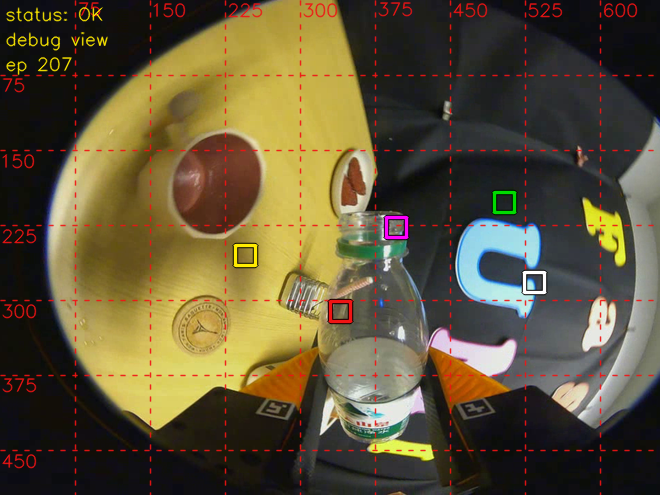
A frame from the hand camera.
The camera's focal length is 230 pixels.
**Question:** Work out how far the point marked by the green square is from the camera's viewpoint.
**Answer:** The depth is 596 millimetres.

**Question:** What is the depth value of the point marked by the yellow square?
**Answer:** Estimated at 331 millimetres.

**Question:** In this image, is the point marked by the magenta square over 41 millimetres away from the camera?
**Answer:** yes

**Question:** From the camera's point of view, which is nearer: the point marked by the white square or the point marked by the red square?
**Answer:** The point marked by the red square is closer to the camera.

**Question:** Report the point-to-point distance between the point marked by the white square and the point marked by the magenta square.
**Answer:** About 700 millimetres, straight-line.

